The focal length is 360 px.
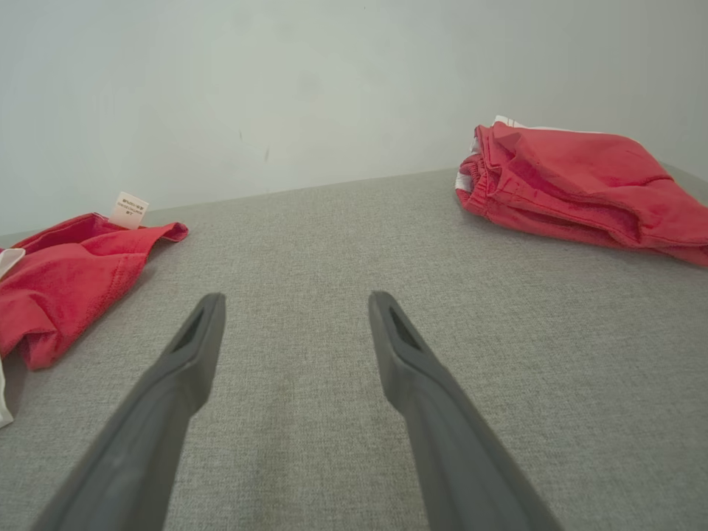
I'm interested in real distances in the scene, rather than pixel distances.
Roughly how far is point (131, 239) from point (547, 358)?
29.3 centimetres

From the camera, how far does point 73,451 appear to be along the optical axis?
6.16 inches

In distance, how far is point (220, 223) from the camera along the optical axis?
0.330 metres

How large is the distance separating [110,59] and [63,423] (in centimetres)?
47.8

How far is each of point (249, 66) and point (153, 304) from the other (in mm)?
369

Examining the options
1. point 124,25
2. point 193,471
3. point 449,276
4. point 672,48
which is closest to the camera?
point 193,471

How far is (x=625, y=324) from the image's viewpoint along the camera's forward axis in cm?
20.1

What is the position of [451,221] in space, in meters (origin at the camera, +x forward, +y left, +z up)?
(0.295, -0.076, 0.034)

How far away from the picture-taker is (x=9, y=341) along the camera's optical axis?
17.4cm

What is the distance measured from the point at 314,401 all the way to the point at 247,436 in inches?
1.36

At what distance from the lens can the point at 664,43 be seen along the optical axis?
1.582 feet

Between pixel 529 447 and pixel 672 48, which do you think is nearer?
pixel 529 447

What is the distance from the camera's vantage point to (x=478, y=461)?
0.064 meters

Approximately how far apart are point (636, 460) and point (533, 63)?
499 mm

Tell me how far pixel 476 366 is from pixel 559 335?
1.94 inches

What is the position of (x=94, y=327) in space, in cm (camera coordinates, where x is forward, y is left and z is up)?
(21.8, 16.9, -4.1)

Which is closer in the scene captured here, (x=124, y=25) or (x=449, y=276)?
(x=449, y=276)

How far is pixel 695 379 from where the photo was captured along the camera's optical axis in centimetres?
17.4

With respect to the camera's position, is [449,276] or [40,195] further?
[40,195]

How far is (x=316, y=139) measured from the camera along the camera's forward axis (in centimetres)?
52.3

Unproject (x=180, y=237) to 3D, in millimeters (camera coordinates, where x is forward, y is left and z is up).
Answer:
(305, 153, 25)

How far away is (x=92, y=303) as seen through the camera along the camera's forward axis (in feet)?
0.698

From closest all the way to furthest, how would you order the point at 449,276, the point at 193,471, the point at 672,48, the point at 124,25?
the point at 193,471, the point at 449,276, the point at 124,25, the point at 672,48
